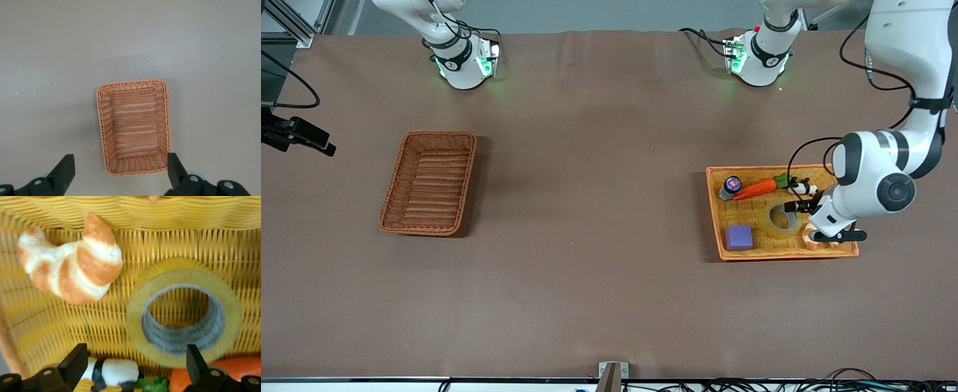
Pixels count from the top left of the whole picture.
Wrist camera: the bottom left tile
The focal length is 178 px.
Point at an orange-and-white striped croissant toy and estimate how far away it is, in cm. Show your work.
Position in the image: (71, 265)
Endpoints: (26, 273), (121, 251)
Apparent size = sqrt((121 - 26)**2 + (273 - 251)**2) = 98 px
Real size ~ 9.6 cm
Depth = focal length * real size / apparent size = 178 * 9.6 / 98 = 17.4 cm
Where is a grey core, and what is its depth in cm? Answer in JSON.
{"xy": [184, 311], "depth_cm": 22.2}
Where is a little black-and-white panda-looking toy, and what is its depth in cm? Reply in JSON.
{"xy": [112, 372], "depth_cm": 22.7}
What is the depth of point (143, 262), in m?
0.202
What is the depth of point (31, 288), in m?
0.195
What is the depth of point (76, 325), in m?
0.234
